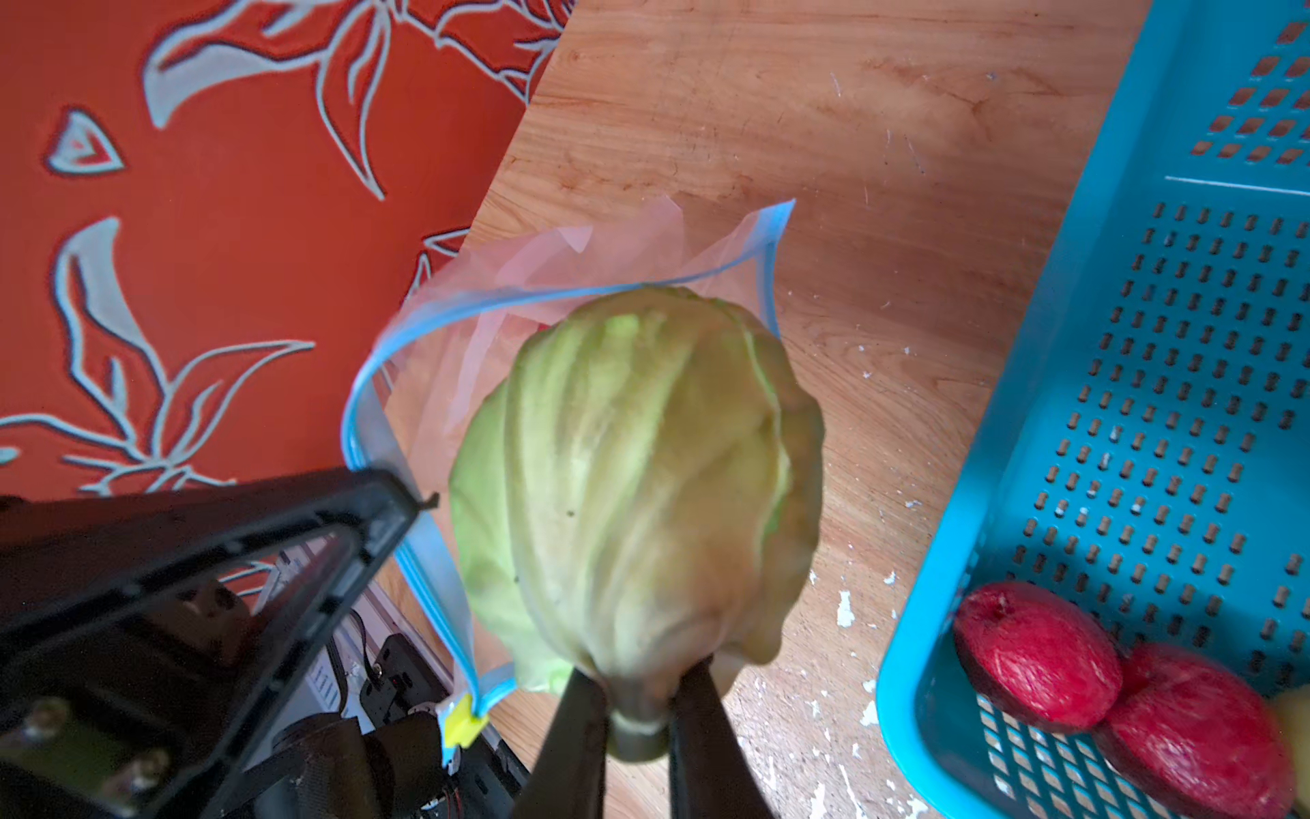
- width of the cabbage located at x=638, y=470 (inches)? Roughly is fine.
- About 3 inches
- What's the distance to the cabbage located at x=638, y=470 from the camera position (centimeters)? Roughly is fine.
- About 8 centimeters
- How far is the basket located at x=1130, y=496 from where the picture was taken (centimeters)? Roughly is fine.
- About 24 centimeters
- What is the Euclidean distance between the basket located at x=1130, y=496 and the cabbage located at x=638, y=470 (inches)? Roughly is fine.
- About 12 inches
